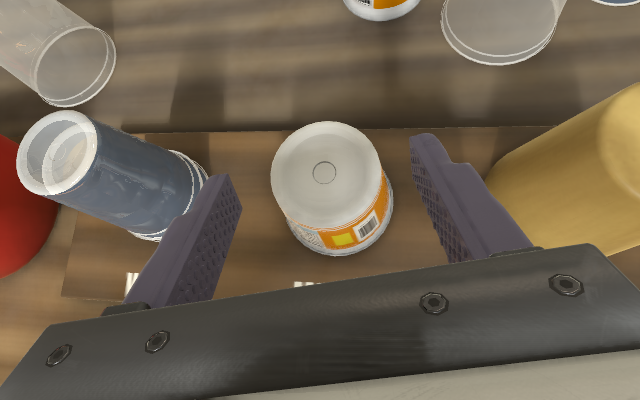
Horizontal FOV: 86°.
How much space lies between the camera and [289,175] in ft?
0.614

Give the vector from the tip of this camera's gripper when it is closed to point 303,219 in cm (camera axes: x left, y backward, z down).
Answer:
(0.9, -2.6, 2.1)

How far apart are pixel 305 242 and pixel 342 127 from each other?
0.090m

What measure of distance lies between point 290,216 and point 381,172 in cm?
5.4

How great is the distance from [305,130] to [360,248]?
0.304 ft

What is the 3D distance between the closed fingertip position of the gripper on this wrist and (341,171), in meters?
0.033

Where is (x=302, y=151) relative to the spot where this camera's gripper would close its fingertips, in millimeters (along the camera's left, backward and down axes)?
(10, -37, -15)

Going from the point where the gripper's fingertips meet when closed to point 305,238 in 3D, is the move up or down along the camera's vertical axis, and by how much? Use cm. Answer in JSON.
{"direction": "down", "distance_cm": 3.6}

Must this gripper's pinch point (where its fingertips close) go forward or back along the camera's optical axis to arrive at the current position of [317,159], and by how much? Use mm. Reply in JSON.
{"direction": "forward", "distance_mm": 35}

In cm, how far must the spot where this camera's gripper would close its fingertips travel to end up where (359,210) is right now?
3.5

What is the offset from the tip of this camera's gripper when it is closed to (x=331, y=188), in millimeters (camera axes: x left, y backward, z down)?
(-6, -30, 5)

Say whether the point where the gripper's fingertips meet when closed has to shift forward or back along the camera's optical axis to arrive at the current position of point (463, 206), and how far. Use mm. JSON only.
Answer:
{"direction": "back", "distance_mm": 56}

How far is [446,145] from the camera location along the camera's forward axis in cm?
24.5

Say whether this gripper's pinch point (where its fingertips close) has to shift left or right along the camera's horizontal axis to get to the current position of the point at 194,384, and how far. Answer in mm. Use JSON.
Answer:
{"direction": "left", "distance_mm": 20}

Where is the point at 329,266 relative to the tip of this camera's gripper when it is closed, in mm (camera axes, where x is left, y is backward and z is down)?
(-6, -86, 57)

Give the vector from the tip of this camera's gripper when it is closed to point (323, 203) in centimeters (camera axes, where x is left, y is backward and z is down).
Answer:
(-0.2, -2.8, 1.3)

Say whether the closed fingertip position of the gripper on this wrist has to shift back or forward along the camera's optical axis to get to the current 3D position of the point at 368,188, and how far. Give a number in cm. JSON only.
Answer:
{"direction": "forward", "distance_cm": 2.5}

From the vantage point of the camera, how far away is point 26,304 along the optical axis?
28.7 cm

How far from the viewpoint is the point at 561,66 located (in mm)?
276

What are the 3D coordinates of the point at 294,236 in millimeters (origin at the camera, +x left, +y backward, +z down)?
(18, -247, 26)
